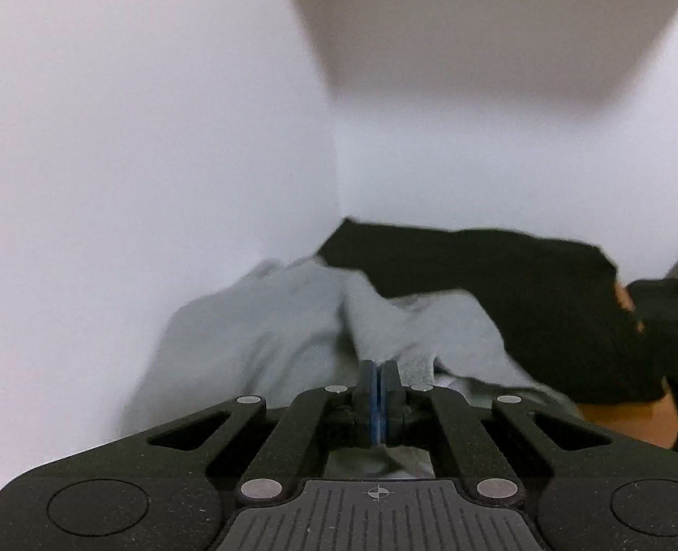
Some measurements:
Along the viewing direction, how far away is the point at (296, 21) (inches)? roughly 16.2 inches
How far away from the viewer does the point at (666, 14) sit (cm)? roughly 33.0 centimeters
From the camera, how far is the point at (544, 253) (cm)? roughly 47.4 centimeters
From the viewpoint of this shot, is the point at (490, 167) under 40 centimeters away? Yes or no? no
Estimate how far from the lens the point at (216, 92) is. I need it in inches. roughly 11.9 inches
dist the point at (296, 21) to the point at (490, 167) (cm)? roughly 33.8 centimeters
